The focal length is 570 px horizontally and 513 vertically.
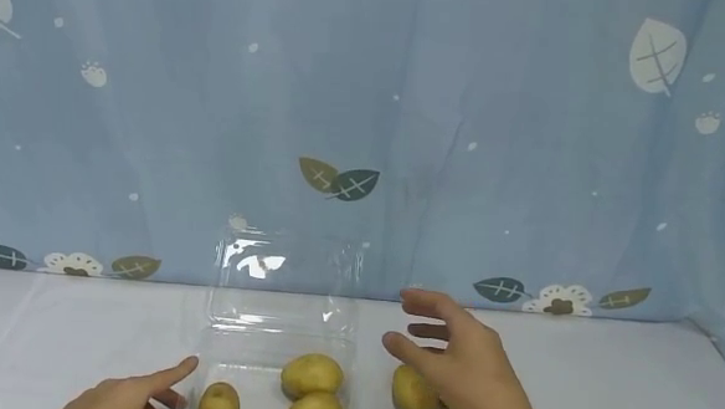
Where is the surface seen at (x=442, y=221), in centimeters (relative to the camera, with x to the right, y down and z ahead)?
(9.1, 2.3, 67.8)

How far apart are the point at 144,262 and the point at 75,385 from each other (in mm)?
174

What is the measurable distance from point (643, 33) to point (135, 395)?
0.576 meters

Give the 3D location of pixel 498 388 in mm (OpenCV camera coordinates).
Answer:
(102, 156, 443)

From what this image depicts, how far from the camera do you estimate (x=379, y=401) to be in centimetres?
60.9

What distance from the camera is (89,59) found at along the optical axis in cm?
51.4

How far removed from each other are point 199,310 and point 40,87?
323mm

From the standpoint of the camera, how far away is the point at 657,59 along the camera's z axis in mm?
561

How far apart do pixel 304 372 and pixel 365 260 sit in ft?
0.568

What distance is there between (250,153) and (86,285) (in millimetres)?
286

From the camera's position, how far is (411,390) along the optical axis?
60.1 centimetres

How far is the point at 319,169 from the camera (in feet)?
2.050

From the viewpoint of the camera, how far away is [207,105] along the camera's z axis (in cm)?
56.0

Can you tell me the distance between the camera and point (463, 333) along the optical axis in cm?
48.0

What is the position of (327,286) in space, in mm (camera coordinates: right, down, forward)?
(-45, 115, 716)

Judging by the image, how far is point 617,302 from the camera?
0.785 meters

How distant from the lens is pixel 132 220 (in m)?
0.644
